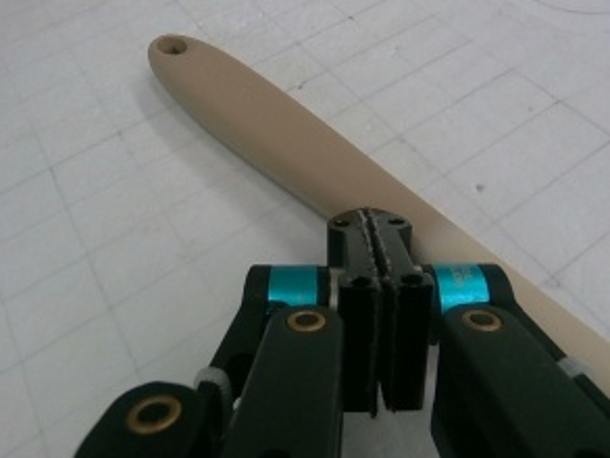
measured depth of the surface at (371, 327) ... 72 millimeters
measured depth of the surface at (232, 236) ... 124 millimeters
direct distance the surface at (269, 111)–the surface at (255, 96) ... 9 millimeters
